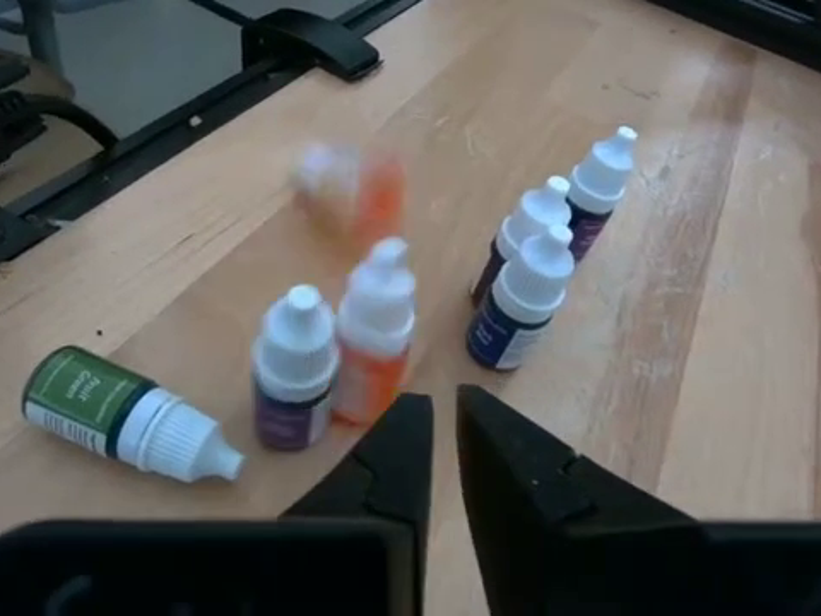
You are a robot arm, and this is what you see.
- If the small orange bottle located at (377,315) drifted to the left in the image, would it gain clearance from the white cap located at (601,173)?
- yes
- Which way should I push the white cap located at (601,173) to get it farther from the small orange bottle located at (377,315): right or left, from the camera's view?
- right
- If the gripper ignored the item closer to the image's top edge, which of the small orange bottle located at (377,315) or the white cap located at (601,173) would it pick?
- the small orange bottle
- Suppose a laser rangefinder on the camera measures both. Which reflection returns later, the white cap located at (601,173) or the small orange bottle located at (377,315)?
- the white cap
